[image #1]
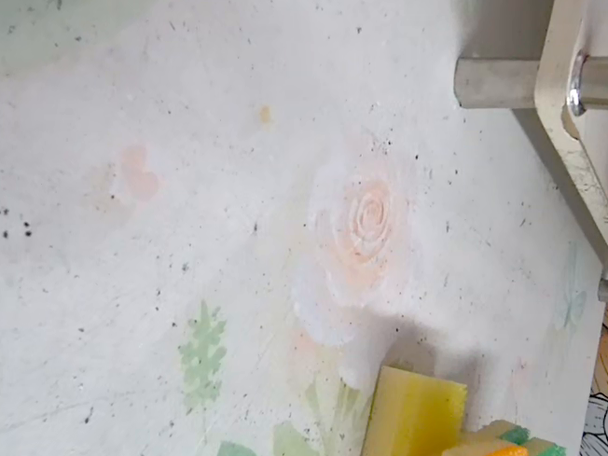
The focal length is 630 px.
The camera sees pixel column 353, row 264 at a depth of 28.6 centimetres.
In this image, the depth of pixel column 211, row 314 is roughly 21.7 centimetres.
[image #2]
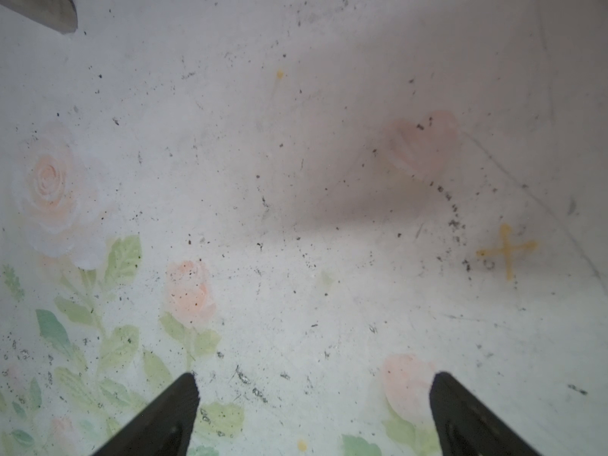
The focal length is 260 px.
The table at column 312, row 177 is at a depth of 15.3 centimetres.
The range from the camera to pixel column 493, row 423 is 6.4 centimetres.
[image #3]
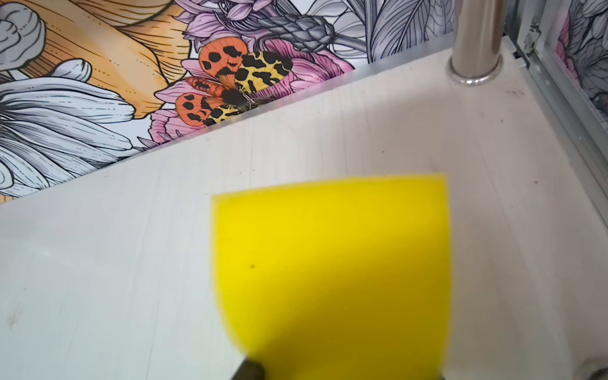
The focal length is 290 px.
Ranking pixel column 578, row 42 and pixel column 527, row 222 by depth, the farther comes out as pixel column 578, row 42.
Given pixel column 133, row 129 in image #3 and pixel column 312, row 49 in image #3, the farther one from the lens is pixel column 133, row 129 in image #3.
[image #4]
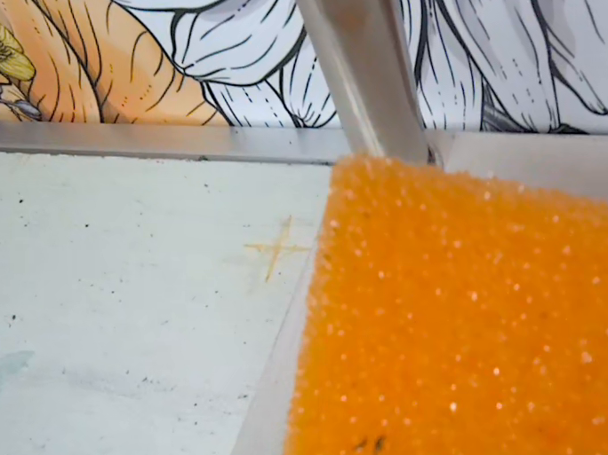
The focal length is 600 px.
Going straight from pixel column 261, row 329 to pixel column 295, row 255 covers 3.8 centimetres.
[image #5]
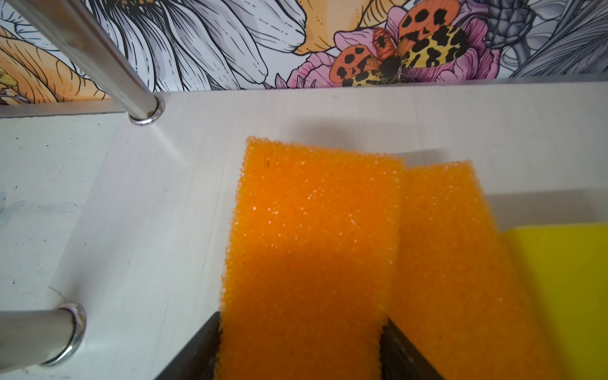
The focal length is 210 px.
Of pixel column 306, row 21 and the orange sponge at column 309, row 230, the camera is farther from pixel column 306, row 21.
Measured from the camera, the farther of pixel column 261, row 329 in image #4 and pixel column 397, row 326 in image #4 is pixel column 261, row 329 in image #4.
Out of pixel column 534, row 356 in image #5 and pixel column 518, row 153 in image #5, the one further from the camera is pixel column 518, row 153 in image #5.
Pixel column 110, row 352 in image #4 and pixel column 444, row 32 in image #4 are 20.7 centimetres apart.
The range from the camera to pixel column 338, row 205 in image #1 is 27.0 centimetres.
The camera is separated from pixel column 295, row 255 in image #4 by 29.5 centimetres.
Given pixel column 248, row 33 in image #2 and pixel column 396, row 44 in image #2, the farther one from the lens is pixel column 248, row 33 in image #2.
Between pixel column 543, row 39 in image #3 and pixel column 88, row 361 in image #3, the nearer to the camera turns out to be pixel column 88, row 361 in image #3.
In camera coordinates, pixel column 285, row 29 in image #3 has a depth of 28.8 centimetres.
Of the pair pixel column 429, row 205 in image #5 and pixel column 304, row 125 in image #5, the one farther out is pixel column 304, row 125 in image #5.
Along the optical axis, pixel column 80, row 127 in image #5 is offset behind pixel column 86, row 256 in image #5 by 13.5 centimetres.
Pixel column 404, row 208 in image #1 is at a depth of 31.8 centimetres.
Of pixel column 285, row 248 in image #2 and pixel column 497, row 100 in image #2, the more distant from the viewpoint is pixel column 285, row 248 in image #2.
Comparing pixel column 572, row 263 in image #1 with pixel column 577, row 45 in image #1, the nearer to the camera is pixel column 577, row 45 in image #1.
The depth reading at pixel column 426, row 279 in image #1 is 34.6 centimetres.
